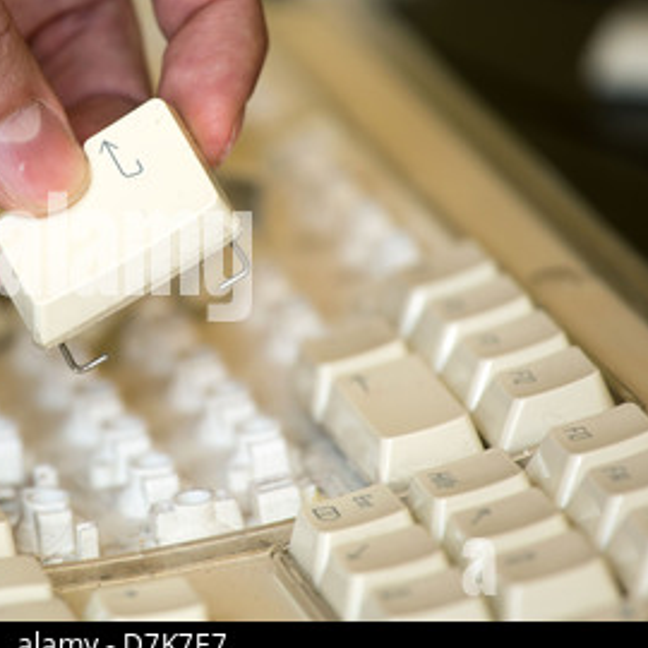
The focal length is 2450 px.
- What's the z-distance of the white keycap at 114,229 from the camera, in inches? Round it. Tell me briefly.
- Roughly 15 in from the viewpoint.
